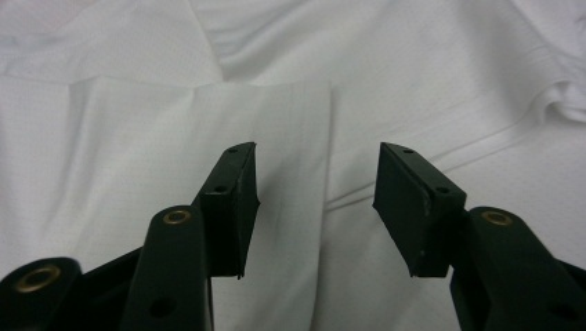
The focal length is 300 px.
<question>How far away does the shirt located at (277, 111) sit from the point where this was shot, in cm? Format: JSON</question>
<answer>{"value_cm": 13.2}</answer>
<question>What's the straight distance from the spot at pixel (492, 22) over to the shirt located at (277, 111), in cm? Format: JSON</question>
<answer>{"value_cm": 10.9}</answer>
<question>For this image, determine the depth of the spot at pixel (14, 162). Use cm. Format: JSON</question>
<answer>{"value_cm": 13.4}</answer>
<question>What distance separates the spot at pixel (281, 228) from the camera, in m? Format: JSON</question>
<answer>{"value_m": 0.117}</answer>
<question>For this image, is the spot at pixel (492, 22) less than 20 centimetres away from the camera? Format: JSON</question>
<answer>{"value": true}</answer>
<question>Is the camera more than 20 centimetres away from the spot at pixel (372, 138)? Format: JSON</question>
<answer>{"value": false}</answer>
